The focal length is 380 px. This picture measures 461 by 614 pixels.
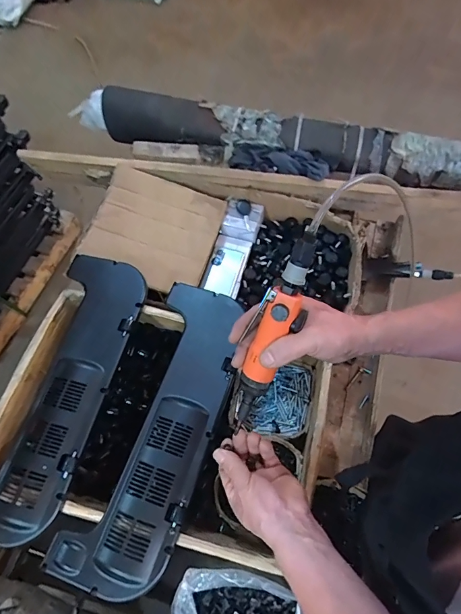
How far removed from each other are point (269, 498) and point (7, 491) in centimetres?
39.5

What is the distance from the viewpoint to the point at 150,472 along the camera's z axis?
0.566 m

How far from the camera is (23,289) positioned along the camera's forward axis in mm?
1638

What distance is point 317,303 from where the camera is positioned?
456 millimetres

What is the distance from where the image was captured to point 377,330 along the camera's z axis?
436 mm

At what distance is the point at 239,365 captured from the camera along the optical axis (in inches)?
18.62

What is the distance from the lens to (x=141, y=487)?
1.831 feet

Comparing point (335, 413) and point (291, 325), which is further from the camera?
point (335, 413)

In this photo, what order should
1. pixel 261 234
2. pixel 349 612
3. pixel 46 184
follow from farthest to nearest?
pixel 46 184 > pixel 261 234 > pixel 349 612

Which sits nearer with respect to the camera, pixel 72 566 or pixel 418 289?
pixel 72 566

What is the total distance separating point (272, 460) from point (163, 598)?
41.4 cm

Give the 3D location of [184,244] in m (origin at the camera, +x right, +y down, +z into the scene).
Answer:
(-0.100, -0.138, 0.827)

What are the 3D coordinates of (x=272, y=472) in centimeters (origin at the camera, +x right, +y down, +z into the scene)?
(5.9, 23.1, 52.1)

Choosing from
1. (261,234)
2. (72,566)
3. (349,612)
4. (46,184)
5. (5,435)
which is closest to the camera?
(349,612)

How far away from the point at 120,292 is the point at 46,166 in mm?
448

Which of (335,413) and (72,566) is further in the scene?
(335,413)

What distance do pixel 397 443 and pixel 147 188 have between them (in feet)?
2.359

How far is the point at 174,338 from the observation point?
784mm

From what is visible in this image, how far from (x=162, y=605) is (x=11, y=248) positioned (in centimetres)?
156.0

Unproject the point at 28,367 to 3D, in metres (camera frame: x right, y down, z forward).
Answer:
(-0.355, 0.106, 0.673)

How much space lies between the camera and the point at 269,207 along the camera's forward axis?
2.933ft

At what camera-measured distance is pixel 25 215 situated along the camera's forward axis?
1673mm

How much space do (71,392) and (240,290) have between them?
0.405 metres
